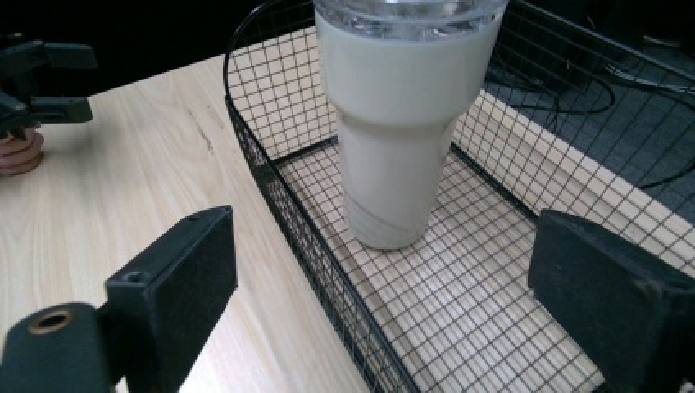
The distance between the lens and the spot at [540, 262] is 9.1 cm.
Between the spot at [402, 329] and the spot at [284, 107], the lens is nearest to the spot at [402, 329].
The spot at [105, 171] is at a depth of 39.3 cm.
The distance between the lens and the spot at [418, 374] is 25.1 cm.
